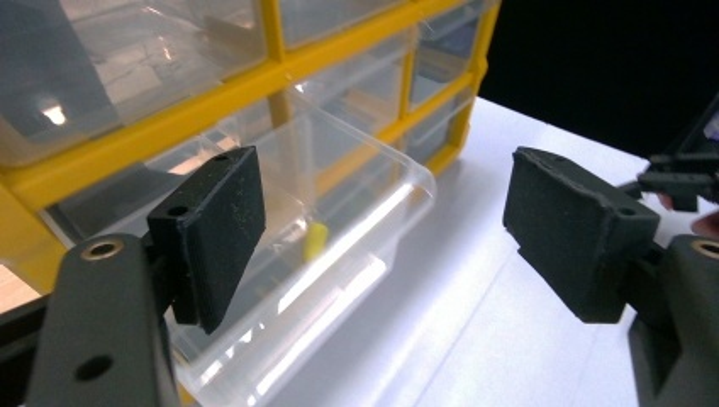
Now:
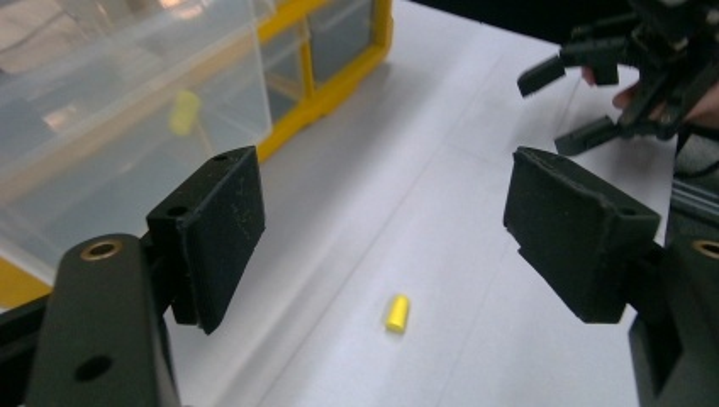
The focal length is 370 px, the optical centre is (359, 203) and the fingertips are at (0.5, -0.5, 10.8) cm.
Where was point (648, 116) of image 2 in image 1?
out of view
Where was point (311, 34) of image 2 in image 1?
[407, 149]
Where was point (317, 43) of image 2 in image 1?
[411, 155]
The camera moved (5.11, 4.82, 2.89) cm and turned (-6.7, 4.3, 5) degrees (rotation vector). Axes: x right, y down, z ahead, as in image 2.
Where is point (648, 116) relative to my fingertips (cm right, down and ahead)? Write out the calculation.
In image 1: out of view, so can't triangulate
Estimated depth ≈ 26.5 cm
Right of the camera ≈ 21.0 cm
Down from the camera ≈ -6.4 cm
From the fingertips = (right, down, depth) - fingertips = (21.0, -6.4, 26.5) - (0.5, -0.5, 10.8) = (20.5, -5.9, 15.7) cm
Would the fingertips close on that exact spot? no
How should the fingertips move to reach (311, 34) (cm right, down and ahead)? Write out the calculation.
In image 1: (407, 149)
Lens distortion: small
With the camera's turn undone = (407, 149) rotated by (6.7, -4.3, -5) degrees = (373, 101)
Shift in y = 101 - 34 = 67 px
Pixels from centre = 101 - 203 = -102 px
Depth = (focal length × move down - pixels from centre × move ahead) / shift = (370 × 4.82 - (-102) × 2.89) / 67 = (1783.4 - (-294.78)) / 67 = 2078.18 / 67 = 31.0 cm
Right of the camera ≈ -4.1 cm
Down from the camera ≈ -14.3 cm
From the fingertips = (right, down, depth) - fingertips = (-4.1, -14.3, 31.0) - (0.5, -0.5, 10.8) = (-4.6, -13.8, 20.2) cm
Would the fingertips close on that exact spot? no
